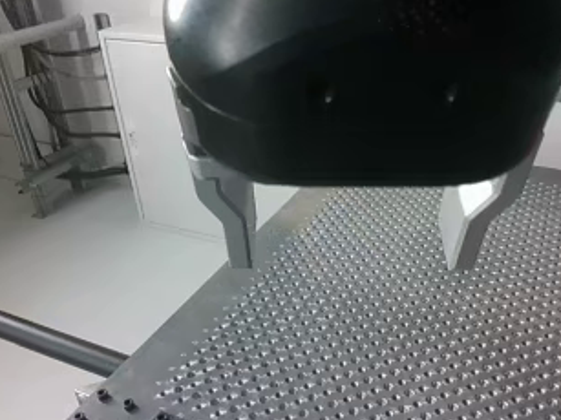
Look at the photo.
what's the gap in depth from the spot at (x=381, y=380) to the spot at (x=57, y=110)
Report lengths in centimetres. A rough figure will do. 218 centimetres
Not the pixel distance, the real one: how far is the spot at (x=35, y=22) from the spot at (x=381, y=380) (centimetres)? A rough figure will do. 259 centimetres
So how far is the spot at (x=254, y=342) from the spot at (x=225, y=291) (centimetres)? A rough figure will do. 10 centimetres
